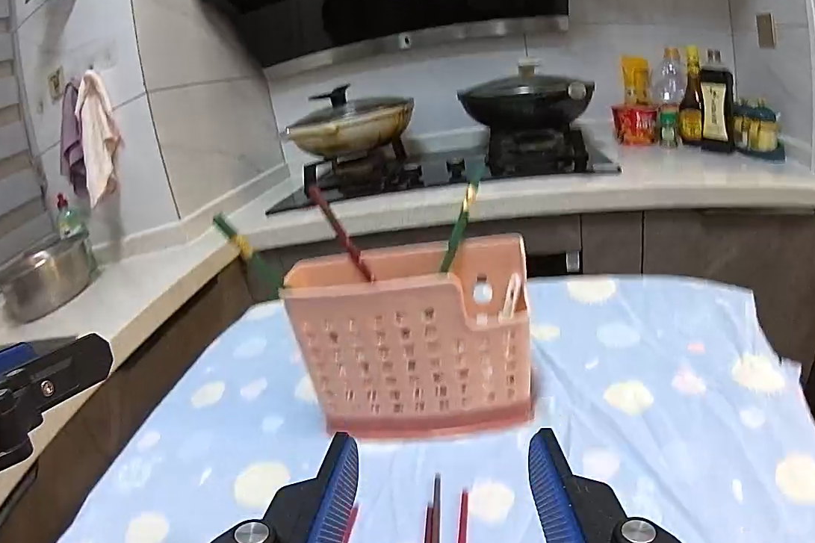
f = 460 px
Should the operator aim the camera further left or right to push the blue planet-print cloth at (665, 396) out of the frame sooner? left
Which side, left or right, should the arm veer to avoid clipping the blue planet-print cloth at (665, 396)? left
